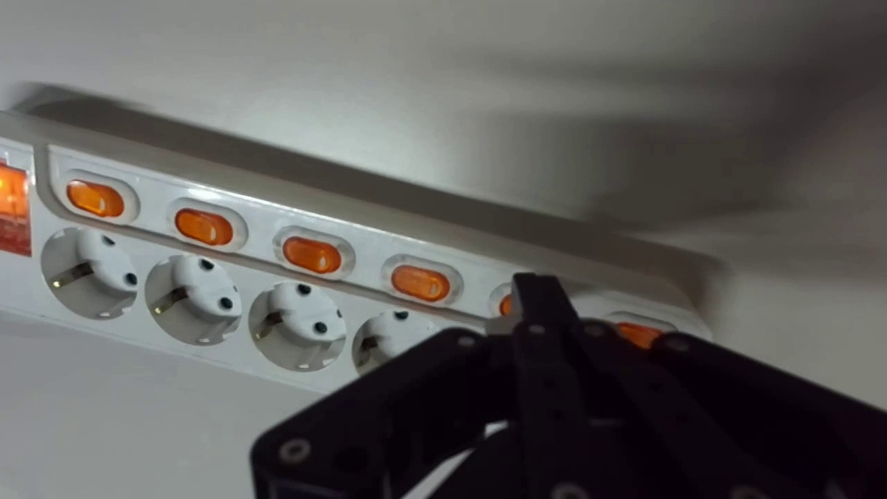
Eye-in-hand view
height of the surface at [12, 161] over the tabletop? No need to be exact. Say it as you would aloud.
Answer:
Thirty-seven millimetres
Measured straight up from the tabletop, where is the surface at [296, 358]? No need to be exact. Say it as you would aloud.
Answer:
Thirty-five millimetres
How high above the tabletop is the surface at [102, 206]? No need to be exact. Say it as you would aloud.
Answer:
Thirty-six millimetres
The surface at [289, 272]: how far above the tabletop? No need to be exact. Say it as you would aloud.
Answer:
Thirty-seven millimetres
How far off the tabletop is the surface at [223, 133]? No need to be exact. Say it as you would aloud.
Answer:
Zero millimetres
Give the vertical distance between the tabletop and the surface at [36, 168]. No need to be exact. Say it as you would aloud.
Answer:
Thirty-six millimetres
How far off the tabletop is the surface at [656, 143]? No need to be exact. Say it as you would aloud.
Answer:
Zero millimetres
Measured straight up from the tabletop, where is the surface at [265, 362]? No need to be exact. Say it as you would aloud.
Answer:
Forty millimetres
